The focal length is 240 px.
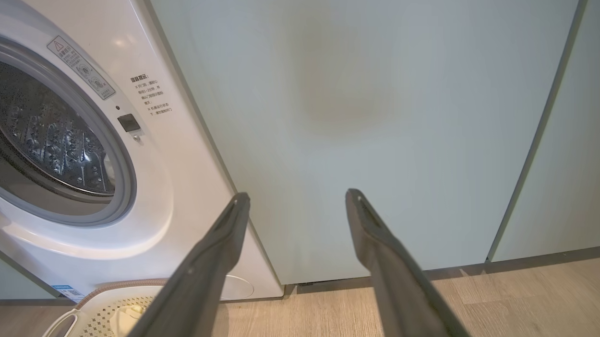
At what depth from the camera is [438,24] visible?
23.0 centimetres

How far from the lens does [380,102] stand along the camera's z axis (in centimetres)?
27.6

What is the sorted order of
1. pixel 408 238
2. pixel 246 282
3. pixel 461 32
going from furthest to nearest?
pixel 246 282, pixel 408 238, pixel 461 32

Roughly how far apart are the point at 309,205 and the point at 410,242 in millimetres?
207

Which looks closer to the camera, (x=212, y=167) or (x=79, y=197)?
(x=212, y=167)

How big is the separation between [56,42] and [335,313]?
0.643 meters

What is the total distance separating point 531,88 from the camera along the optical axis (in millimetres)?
266

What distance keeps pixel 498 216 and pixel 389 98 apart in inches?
11.89

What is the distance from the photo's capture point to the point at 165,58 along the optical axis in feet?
0.810

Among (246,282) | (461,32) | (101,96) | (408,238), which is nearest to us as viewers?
(461,32)

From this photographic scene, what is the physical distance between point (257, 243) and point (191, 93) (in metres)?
0.280

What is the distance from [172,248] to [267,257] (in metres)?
0.177

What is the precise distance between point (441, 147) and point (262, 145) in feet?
0.777

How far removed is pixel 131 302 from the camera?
509mm

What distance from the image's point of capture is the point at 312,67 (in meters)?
0.253

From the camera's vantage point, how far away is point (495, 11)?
8.77 inches

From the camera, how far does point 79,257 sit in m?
0.462

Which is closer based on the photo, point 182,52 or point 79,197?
point 182,52

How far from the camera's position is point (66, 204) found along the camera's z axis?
43.6 cm

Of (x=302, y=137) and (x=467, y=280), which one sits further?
(x=467, y=280)

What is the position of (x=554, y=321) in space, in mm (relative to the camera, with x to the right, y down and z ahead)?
(486, 294, 415)

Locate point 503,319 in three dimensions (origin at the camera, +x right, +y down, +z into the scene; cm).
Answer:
(40.0, 29.7, 44.2)

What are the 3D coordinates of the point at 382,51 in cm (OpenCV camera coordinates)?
(8.6, -12.2, 24.4)
